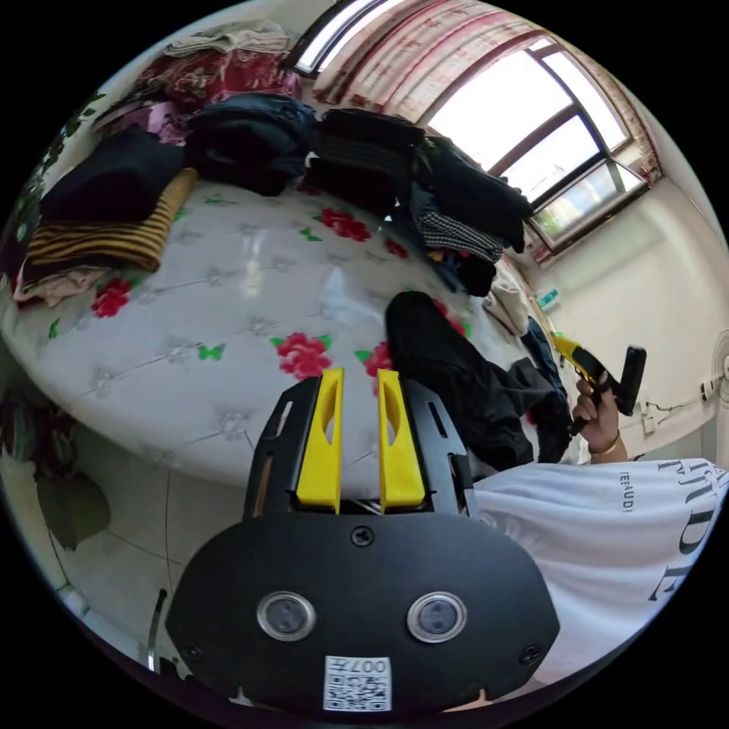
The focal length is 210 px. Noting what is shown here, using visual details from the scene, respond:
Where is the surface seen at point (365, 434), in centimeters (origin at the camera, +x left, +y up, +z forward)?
(0.6, -10.2, 33.1)

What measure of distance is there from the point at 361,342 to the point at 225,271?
281 mm

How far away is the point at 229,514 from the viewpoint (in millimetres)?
193

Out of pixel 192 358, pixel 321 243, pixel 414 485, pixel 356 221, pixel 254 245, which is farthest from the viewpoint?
pixel 356 221

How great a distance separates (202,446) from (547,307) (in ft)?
9.372

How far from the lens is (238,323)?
28.6 cm

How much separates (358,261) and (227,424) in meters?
0.443

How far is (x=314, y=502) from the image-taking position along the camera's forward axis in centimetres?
6.0

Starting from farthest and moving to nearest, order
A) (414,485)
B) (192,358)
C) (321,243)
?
1. (321,243)
2. (192,358)
3. (414,485)

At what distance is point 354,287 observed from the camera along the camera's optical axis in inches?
17.37

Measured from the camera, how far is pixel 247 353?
282 millimetres

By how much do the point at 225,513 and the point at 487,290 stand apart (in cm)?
93.0

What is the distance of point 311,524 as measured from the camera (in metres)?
0.048

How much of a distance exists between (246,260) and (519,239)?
0.802 metres

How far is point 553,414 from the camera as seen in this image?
0.712 metres

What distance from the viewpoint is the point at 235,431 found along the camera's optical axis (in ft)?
0.783

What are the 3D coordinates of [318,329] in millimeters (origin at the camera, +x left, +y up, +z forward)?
(88, 71, 361)

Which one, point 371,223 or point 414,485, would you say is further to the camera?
point 371,223

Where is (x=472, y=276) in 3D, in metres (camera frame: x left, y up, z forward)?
(-0.366, 0.334, 0.659)

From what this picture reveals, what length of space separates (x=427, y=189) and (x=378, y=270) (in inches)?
11.46

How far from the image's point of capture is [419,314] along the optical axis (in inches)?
18.00

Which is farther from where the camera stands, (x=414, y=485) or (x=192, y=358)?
(x=192, y=358)
